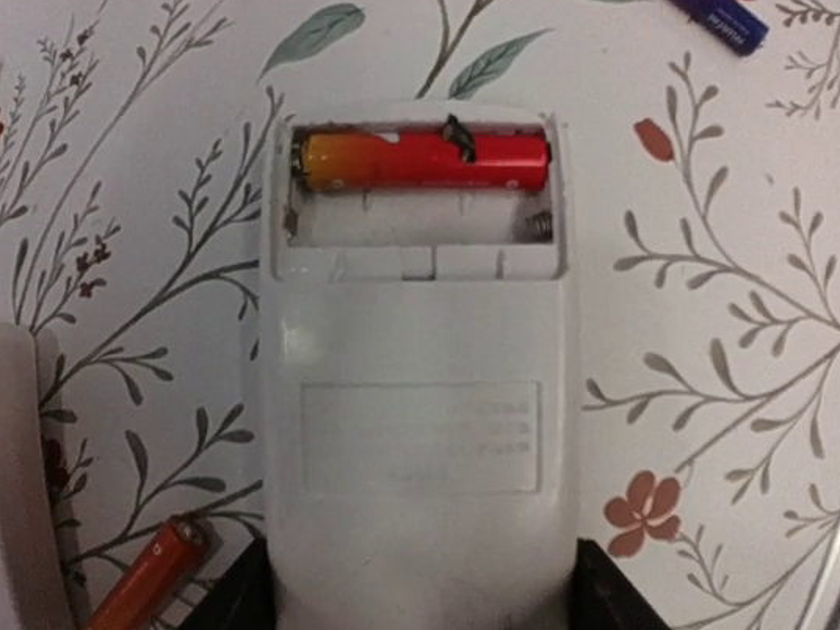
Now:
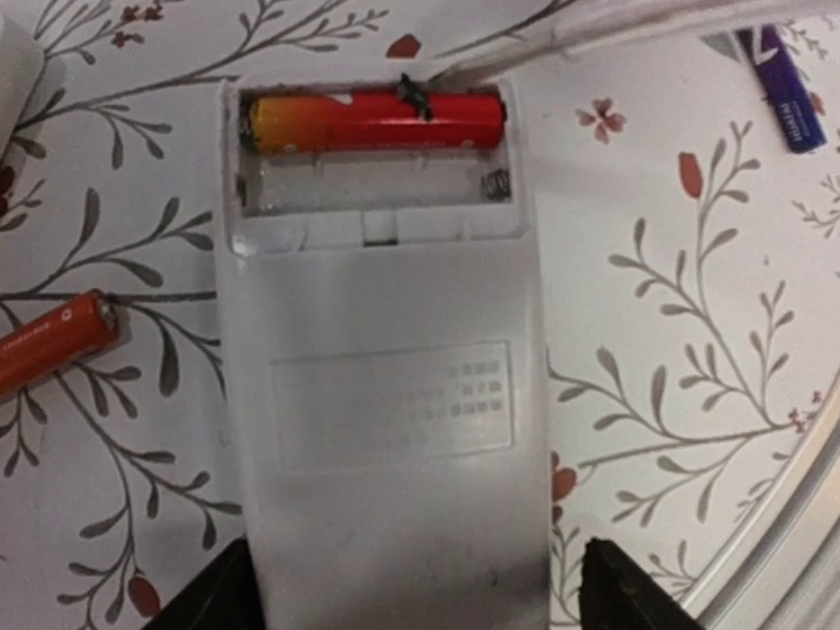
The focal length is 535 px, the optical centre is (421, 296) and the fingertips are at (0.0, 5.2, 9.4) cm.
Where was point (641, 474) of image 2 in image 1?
[741, 447]
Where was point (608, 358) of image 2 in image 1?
[658, 359]
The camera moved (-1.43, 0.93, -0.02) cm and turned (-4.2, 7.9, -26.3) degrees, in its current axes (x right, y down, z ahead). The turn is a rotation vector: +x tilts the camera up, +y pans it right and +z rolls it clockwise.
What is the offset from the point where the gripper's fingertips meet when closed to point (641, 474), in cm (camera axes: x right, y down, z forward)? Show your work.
Same point in image 1: (741, 447)
Lens distortion: too large to triangulate
Depth by eye ≈ 10.9 cm
Right of the camera ≈ 5.0 cm
Down from the camera ≈ 4.0 cm
From the fingertips = (right, down, depth) - fingertips = (5.0, 4.0, 10.9) - (0.0, 5.2, 9.4) = (5.0, -1.2, 1.5) cm
Is that point where the fingertips would close? no
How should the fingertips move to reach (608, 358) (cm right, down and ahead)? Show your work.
Same point in image 1: (658, 359)
Lens distortion: noticeable, but triangulation still works here
Corrected for the turn = (658, 359) rotated by (4.2, -7.9, 26.3) degrees = (534, 396)
Disparity in x = 534 - 608 = -74 px
Pixels from centre = 534 - 421 = 113 px
Depth = (focal length · move right - pixels from centre · move ahead) / disparity = (535 · (-1.43) - 113 · (-0.02)) / (-74) = (-765.05 - (-2.26)) / (-74) = -762.79 / (-74) = 10.3 cm
Right of the camera ≈ 3.8 cm
Down from the camera ≈ 1.2 cm
From the fingertips = (right, down, depth) - fingertips = (3.8, 1.2, 10.3) - (0.0, 5.2, 9.4) = (3.8, -4.0, 0.9) cm
Is that point where the fingertips would close? no
